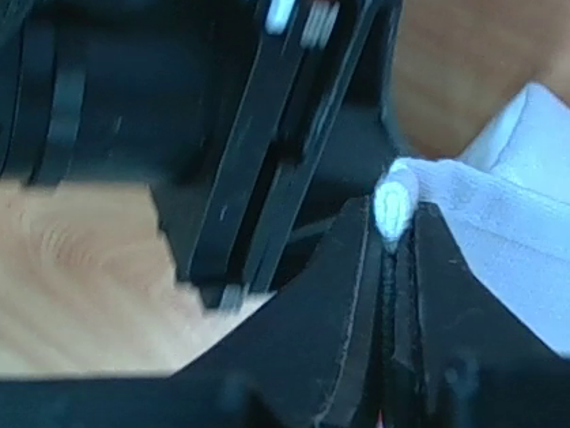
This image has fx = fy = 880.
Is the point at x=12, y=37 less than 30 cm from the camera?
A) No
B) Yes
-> B)
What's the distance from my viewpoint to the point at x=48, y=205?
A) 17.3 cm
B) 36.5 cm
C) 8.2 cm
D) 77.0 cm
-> B)
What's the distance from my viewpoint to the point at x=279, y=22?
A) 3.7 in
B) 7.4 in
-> B)
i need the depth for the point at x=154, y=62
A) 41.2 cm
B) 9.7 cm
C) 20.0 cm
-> C)
